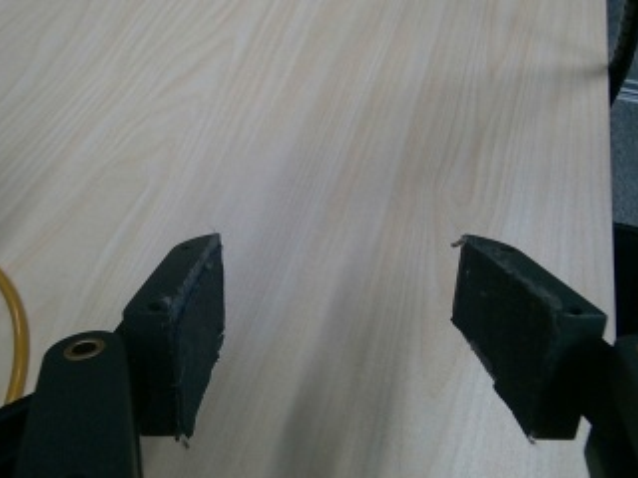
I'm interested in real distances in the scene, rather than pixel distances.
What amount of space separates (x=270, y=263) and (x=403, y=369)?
76 millimetres

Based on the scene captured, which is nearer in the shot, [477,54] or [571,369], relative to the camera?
[571,369]

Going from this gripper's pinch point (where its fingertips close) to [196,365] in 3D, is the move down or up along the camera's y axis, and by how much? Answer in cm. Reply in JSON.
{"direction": "down", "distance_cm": 1.7}

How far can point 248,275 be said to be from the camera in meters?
0.20

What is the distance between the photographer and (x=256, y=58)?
0.28m

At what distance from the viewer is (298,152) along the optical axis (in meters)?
0.24

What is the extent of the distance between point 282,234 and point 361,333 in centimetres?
6.2

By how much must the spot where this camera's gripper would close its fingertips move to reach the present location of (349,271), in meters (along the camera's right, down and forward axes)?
(0.009, 0.008, 0.088)

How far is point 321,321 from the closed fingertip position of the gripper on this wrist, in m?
0.08

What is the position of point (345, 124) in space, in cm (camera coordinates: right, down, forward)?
(1.5, -6.6, 25.0)

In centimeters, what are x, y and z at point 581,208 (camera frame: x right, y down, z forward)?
(13.1, -1.5, 22.0)

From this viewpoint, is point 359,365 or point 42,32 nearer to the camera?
point 359,365

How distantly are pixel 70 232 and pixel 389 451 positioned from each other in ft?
0.59

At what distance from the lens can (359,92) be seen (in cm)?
26.4

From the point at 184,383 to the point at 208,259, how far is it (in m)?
0.03

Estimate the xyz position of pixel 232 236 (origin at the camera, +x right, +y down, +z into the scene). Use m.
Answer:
(-0.043, -0.001, 0.212)

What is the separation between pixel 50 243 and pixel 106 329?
0.192ft

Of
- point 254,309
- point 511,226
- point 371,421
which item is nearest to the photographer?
point 371,421

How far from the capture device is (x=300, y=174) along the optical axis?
9.10 inches

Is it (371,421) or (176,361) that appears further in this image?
(371,421)

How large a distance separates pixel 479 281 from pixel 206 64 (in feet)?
0.80

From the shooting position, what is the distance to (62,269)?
20.1 cm

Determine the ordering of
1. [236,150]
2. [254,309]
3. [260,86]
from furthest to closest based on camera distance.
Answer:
[260,86] → [236,150] → [254,309]

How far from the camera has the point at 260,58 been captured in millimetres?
281

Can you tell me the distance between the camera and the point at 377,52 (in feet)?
0.93

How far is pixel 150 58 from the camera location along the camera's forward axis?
28.1 cm

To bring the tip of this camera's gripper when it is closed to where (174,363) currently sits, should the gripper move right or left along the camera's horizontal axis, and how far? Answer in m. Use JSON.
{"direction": "left", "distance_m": 0.030}
